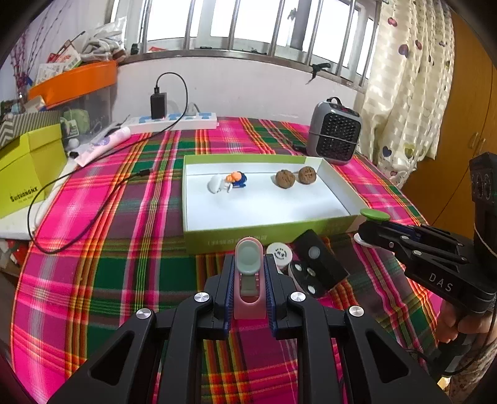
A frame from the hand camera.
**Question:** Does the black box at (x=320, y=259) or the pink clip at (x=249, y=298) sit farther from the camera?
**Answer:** The black box is more distant.

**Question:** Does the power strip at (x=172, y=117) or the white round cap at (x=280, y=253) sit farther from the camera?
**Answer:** The power strip is more distant.

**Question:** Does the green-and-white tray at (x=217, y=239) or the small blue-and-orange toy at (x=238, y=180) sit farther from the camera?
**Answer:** The small blue-and-orange toy is more distant.

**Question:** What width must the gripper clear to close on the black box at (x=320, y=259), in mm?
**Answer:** Just about 26 mm.

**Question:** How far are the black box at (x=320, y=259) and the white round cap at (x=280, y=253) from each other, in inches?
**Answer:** They're about 1.7 in apart.

